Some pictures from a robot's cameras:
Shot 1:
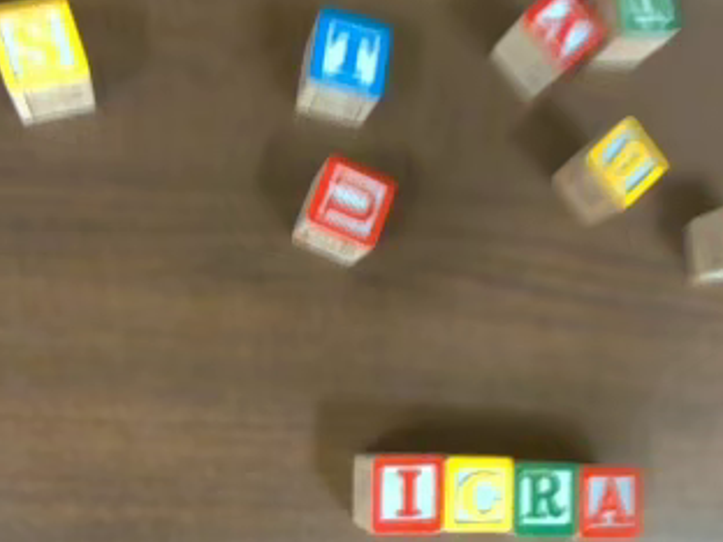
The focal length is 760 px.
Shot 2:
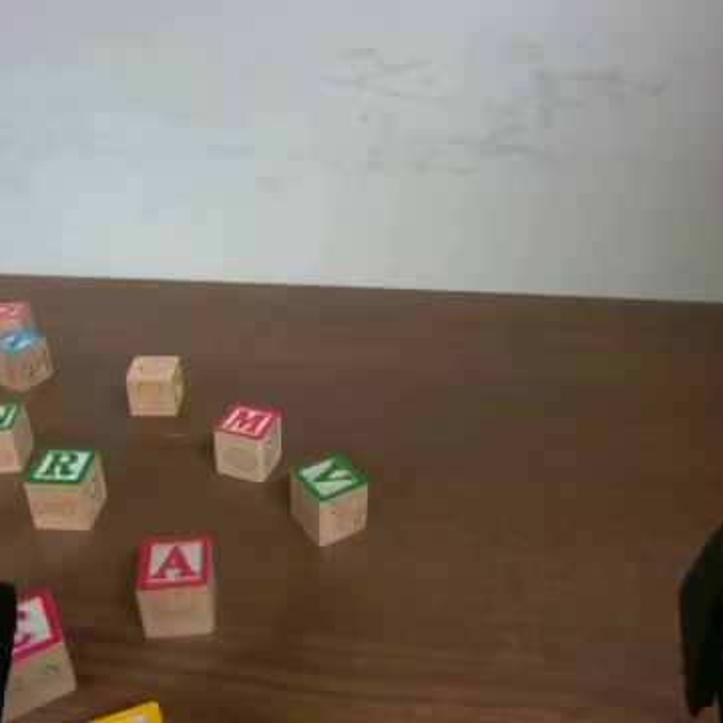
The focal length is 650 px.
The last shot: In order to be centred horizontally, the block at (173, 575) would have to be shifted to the right.
